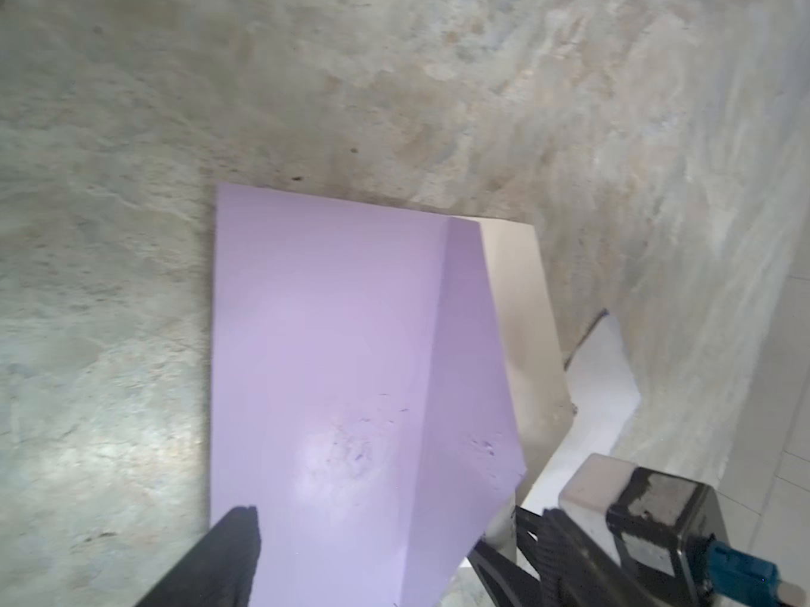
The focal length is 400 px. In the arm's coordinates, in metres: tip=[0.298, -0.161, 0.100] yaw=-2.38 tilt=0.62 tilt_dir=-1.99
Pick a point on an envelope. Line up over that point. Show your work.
Envelope: pixel (311, 362)
Where the gripper would land: (273, 378)
Gap right in the image ≈ 0.017 m
Gap up in the image ≈ 0.003 m
Image right, in the arm's axes = (cos(yaw), sin(yaw)) = (cos(-2.38), sin(-2.38)) = (-0.724, -0.690)
Image up, in the arm's axes = (-sin(yaw), cos(yaw)) = (0.690, -0.724)
Move = gap right × image right + gap up × image up = 0.017 × (-0.724, -0.690) + 0.003 × (0.690, -0.724) = (-0.010, -0.014) m
New position = tip + move = (0.298, -0.161) + (-0.010, -0.014) = (0.288, -0.175) m
Length of the move = √((-0.010)² + (-0.014)²) = 0.017 m
Already lined up (within 0.02 m)? 0.017 < 0.02, so yes
